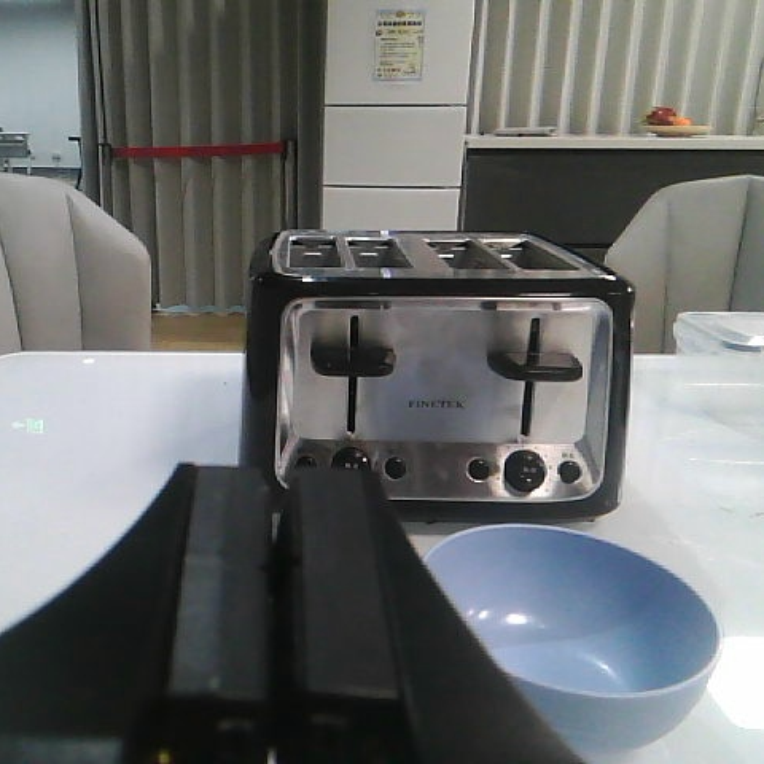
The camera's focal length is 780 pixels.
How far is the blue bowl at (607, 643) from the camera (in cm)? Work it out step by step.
Actual size ≈ 12.8 cm
Edge pixels: (512, 526), (676, 723)
Size in the image = √((676 - 512)² + (723 - 526)²) = 256 px
Distance from the camera = focal length × actual size / size in the image = 780 × 12.8 / 256 = 39.0 cm
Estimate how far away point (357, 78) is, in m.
3.35
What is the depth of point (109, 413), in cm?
74.9
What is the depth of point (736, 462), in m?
0.65
